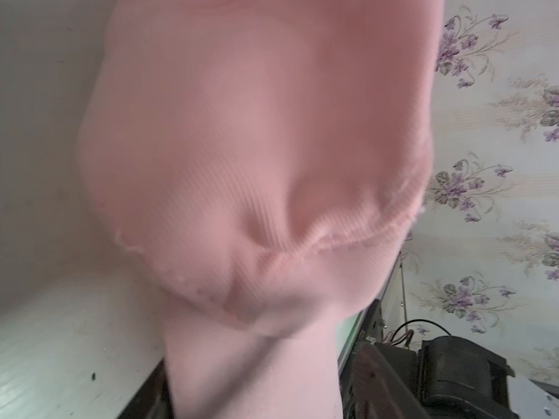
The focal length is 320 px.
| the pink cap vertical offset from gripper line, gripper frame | Up 6.2 cm. |
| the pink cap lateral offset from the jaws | Left 0.3 cm. |
